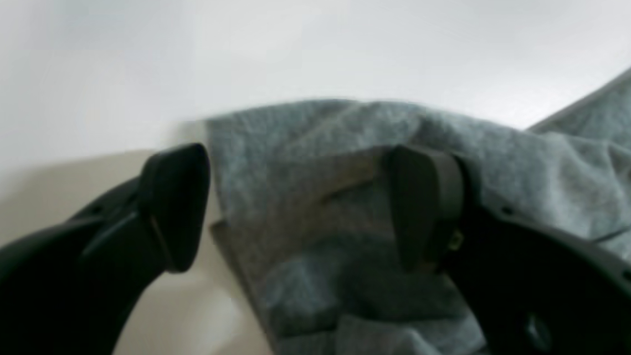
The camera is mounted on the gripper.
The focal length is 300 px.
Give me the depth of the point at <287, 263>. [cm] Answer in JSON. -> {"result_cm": 11.1}
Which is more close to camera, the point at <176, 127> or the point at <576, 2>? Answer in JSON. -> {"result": "point at <176, 127>"}
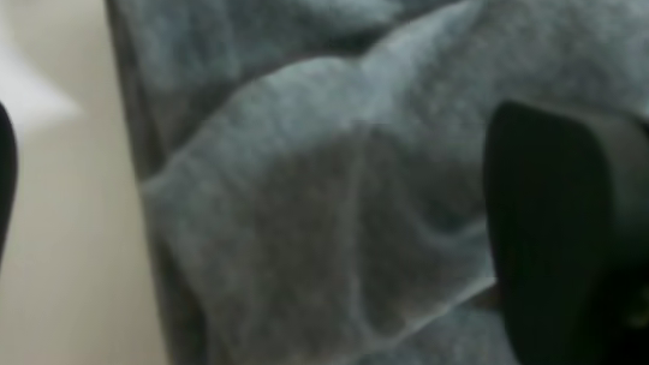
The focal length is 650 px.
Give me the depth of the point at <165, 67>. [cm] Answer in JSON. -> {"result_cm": 14.1}
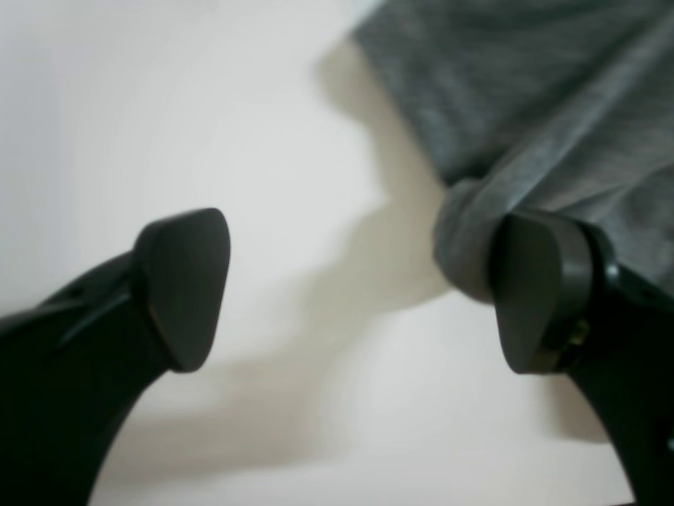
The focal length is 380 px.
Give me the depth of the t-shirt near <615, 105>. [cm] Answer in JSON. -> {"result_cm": 11.3}
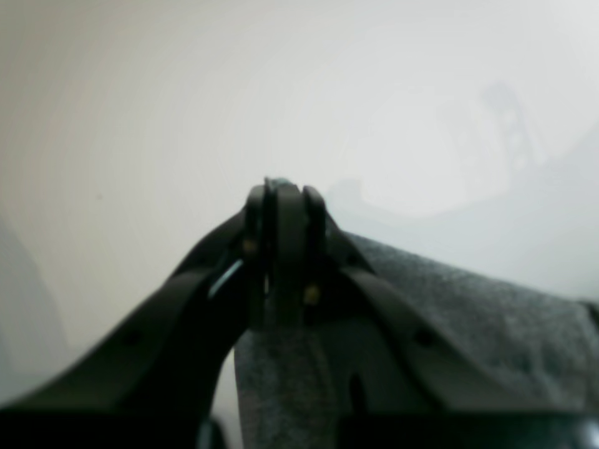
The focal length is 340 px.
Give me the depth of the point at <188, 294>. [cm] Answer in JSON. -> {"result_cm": 7.1}
